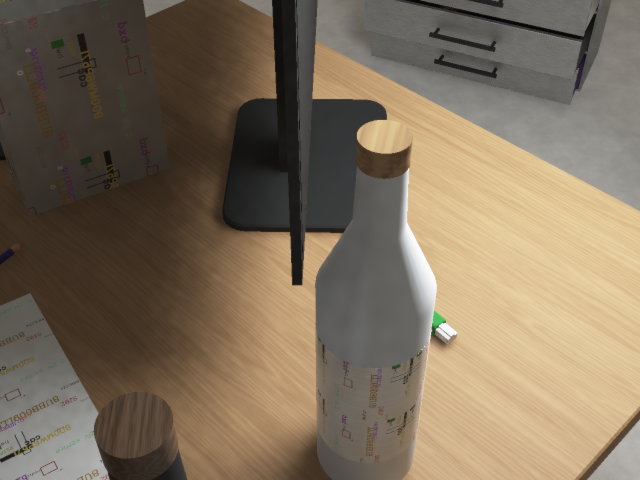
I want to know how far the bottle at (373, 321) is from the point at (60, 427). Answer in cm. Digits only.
31.1

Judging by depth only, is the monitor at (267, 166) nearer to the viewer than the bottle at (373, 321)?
no

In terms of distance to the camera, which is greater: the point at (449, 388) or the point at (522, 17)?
point at (522, 17)

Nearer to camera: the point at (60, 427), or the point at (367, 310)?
point at (367, 310)

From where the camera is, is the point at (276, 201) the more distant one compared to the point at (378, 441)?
yes

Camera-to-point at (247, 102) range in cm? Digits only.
98.5

